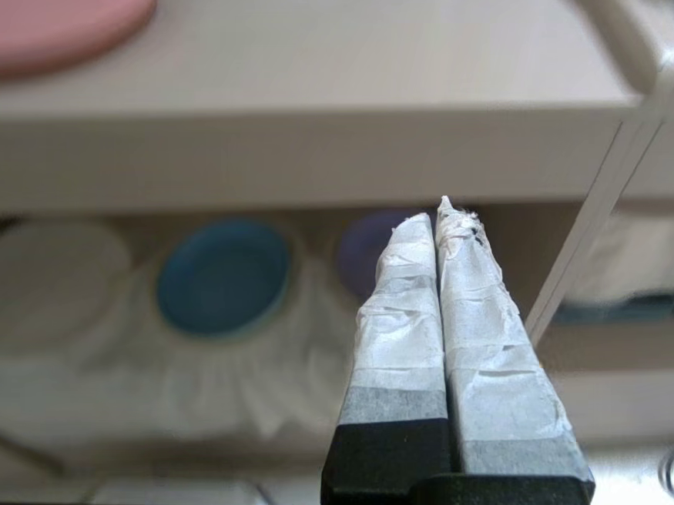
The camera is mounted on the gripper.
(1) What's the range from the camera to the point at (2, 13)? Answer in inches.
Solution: 15.7 in
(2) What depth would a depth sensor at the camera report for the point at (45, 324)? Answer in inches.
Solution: 29.6 in
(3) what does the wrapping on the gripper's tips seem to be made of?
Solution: whitish tape, a bit frayed
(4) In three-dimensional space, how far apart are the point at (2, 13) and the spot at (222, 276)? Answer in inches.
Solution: 16.7 in
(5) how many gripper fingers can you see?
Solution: there are two gripper fingers.
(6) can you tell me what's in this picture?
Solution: a gripper with pale wrapped tips reaches toward a pale shelf unit, with a pink round item on top and blurry blue and purple round dishes on the level below.
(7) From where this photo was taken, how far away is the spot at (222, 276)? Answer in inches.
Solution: 29.8 in
